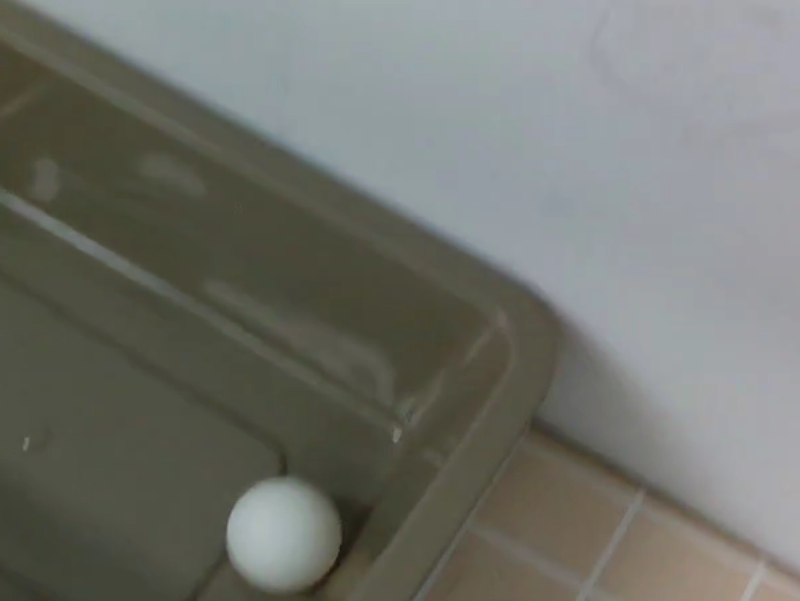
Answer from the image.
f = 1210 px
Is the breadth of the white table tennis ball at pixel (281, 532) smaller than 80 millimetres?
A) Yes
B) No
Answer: A
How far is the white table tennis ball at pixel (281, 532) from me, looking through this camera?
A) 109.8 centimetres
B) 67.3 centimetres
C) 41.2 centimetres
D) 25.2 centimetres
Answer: C
